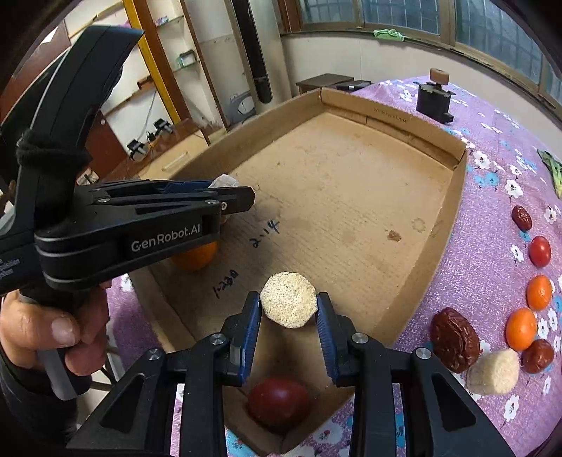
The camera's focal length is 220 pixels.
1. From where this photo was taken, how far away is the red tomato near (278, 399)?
3.4 inches
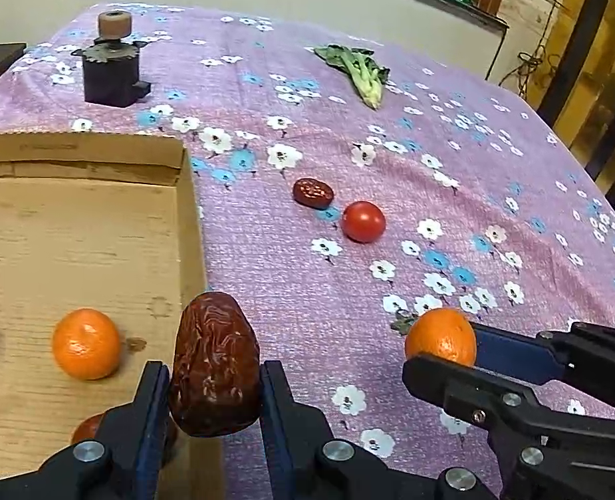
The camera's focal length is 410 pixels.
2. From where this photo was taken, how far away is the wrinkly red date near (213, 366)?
4.1 inches
